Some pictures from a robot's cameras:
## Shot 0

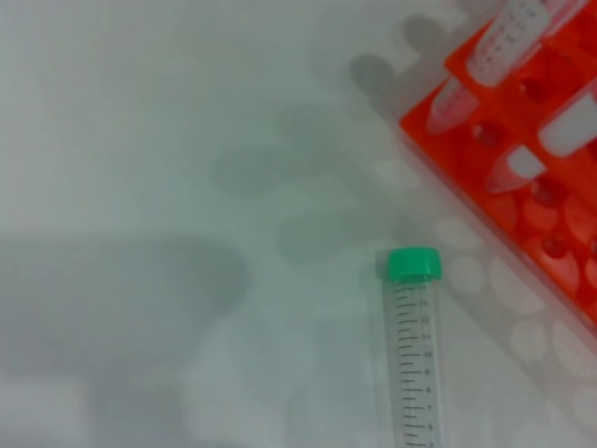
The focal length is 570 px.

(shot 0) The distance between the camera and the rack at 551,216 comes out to 252 mm.
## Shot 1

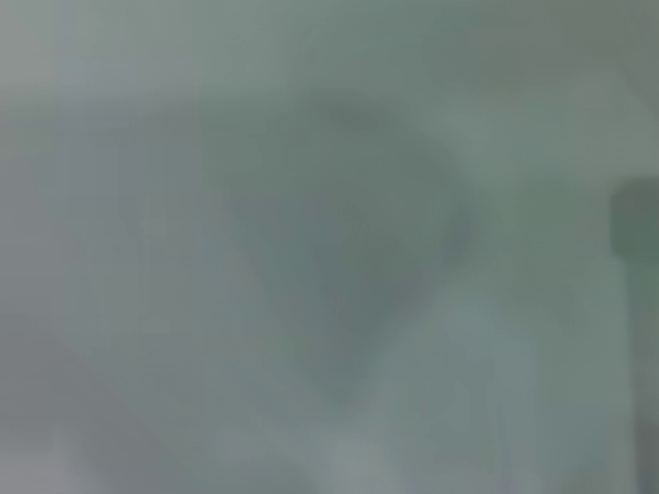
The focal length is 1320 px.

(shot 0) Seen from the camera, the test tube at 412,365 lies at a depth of 222 mm.
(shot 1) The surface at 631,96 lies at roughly 215 mm from the camera.
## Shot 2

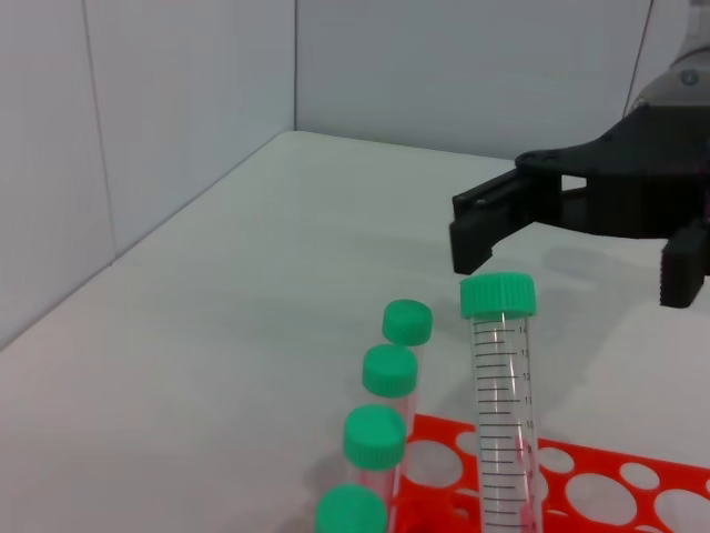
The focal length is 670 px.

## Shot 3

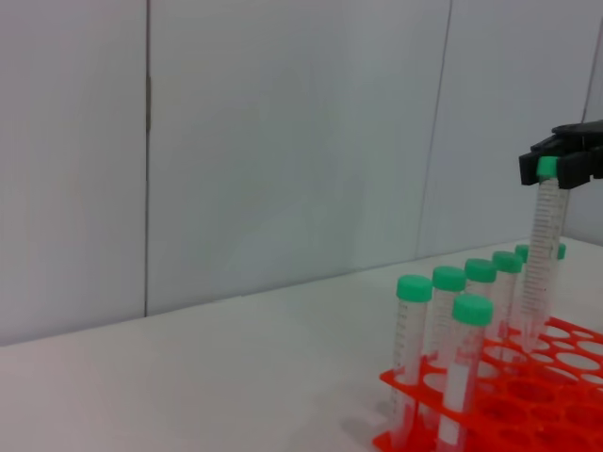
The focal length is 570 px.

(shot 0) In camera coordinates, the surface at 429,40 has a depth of 280 mm.
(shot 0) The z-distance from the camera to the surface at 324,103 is 258 mm.
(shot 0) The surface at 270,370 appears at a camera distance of 217 mm.
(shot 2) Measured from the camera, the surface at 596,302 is 525 mm away.
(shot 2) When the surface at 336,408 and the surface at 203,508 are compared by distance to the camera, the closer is the surface at 203,508.
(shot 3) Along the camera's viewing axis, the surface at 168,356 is 476 mm out.
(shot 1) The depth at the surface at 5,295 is 201 mm.
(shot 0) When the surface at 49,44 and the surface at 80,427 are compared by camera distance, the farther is the surface at 49,44.
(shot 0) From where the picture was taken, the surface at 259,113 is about 250 mm away.
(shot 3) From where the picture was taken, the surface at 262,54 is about 546 mm away.
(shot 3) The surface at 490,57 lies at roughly 752 mm from the camera.
